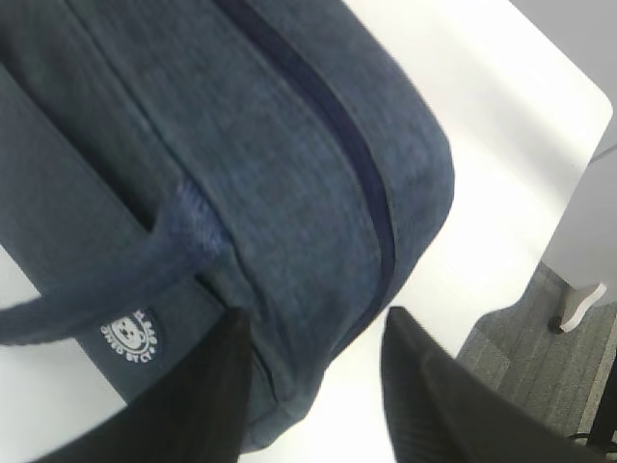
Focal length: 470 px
Q: From this vantage point, how far off is pixel (348, 364)? In cm, please. Reply in plain English.
A: 33.2 centimetres.
Q: Length of the straight line joining pixel (378, 360) and the grey carpeted floor at (521, 348)? In cm, please. Reply in plain English.
A: I get 121.9 centimetres.
Q: Say which is more distant from the camera: pixel (378, 360) or the grey carpeted floor at (521, 348). Reply in plain English.
A: It's the grey carpeted floor at (521, 348).
Q: Depth-wise, how much farther is pixel (603, 82) than pixel (197, 407)? In cm, please. Reply in plain English.
A: It's 70.8 centimetres farther away.
Q: What is the depth value of pixel (515, 196)? In cm, please. Reply in plain English.
A: Looks like 48.1 centimetres.
Q: Pixel (417, 47) vs pixel (572, 19): is the first one nearer the camera? Reply YES or NO.
A: YES.
